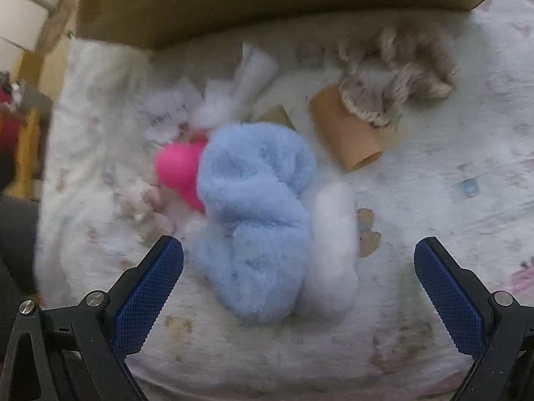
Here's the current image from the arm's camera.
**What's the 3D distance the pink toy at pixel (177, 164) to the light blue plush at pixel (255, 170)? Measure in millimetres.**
69 millimetres

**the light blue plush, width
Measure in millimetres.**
41 millimetres

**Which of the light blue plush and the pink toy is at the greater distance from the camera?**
The pink toy

